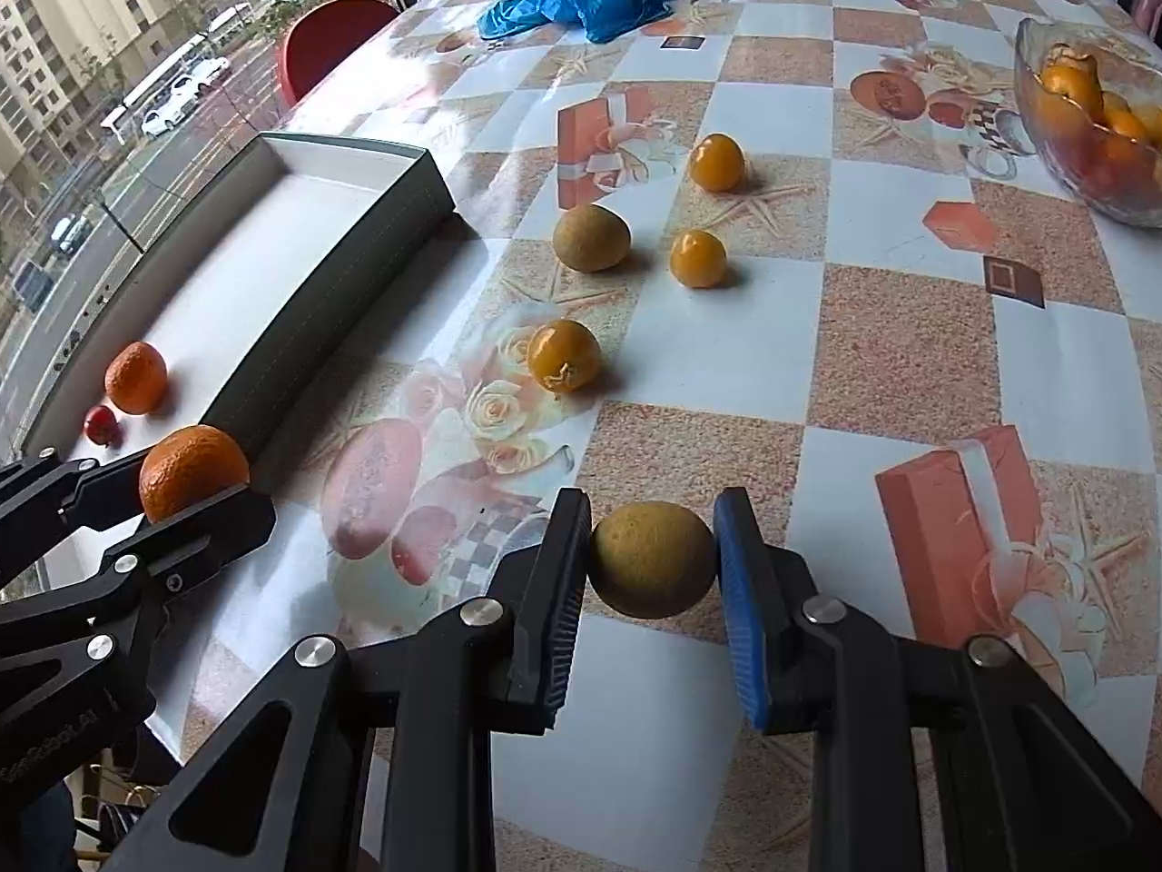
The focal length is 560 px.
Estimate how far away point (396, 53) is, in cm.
40.5
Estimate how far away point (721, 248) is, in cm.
18.6
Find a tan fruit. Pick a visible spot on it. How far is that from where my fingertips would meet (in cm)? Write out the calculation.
Where the fingertips would meet: at (653, 521), depth ≈ 12.9 cm
Tan fruit: at (589, 239), depth ≈ 19.3 cm
Forward = object depth - fingertip depth = 19.3 - 12.9 = 6.4 cm
Right of the fingertips ≈ -2.2 cm
Down from the fingertips ≈ -8.2 cm
Total distance = √(forward² + right² + down²) = √(6.4² + (-2.2)² + (-8.2)²) = 10.6 cm
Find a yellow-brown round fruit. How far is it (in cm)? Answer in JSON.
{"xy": [654, 559], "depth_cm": 10.3}
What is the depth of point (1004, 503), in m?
0.135
